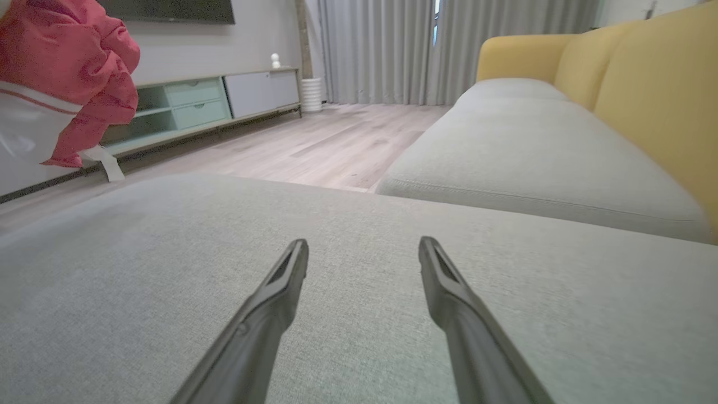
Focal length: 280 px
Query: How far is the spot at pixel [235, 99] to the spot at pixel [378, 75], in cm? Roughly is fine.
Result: Approx. 194 cm
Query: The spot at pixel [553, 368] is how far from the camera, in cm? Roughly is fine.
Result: Approx. 16 cm
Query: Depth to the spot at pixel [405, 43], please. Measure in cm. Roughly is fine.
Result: Approx. 313 cm
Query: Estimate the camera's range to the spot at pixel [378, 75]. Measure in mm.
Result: Approx. 3414 mm
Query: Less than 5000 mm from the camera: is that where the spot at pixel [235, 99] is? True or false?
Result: True
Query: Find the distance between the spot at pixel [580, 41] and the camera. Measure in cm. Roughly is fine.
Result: Approx. 150 cm
